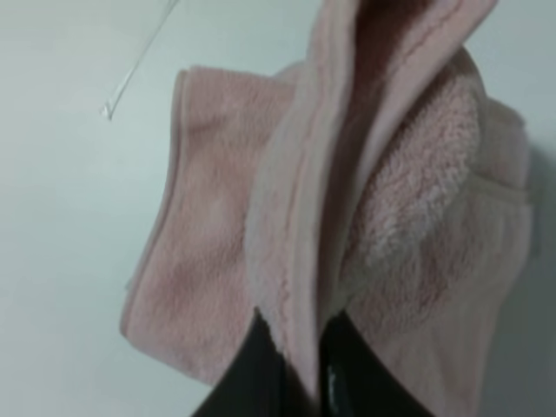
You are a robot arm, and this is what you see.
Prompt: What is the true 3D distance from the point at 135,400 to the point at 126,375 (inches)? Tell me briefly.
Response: About 0.6 in.

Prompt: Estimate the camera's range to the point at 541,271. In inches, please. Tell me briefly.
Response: Maybe 10.7 in.

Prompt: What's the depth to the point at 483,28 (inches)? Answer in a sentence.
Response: The camera is 11.4 in from the point at 483,28.

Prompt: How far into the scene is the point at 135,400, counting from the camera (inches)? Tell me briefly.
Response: Close to 12.2 in.

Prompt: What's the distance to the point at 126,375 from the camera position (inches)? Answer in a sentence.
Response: I'd estimate 12.3 in.

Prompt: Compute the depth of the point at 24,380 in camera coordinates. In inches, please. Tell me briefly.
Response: About 12.8 in.

